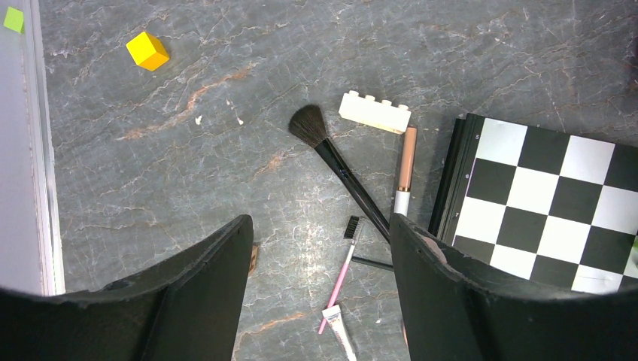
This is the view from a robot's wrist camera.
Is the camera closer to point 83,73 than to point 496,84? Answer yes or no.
No

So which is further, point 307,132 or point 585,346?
Point 307,132

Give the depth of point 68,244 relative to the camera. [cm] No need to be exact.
Approx. 38 centimetres

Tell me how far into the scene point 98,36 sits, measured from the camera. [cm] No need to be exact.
Approx. 36 centimetres

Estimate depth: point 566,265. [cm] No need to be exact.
Approx. 28 centimetres

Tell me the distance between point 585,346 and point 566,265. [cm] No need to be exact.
Approx. 30 centimetres

